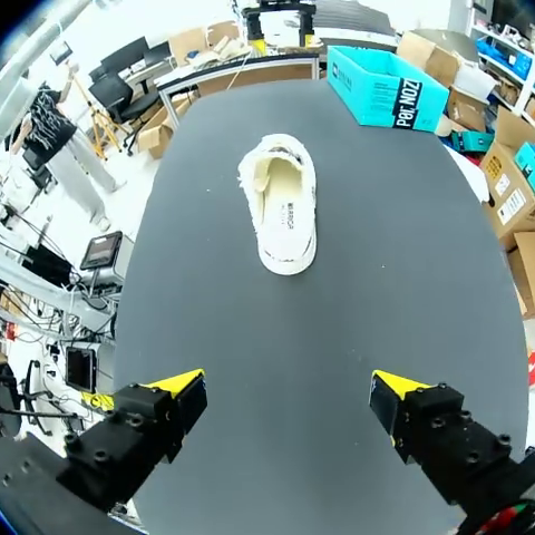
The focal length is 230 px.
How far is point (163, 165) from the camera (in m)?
0.443
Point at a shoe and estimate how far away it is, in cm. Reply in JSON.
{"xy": [283, 203], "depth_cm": 33.6}
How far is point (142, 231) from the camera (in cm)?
37.5
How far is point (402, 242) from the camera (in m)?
0.321
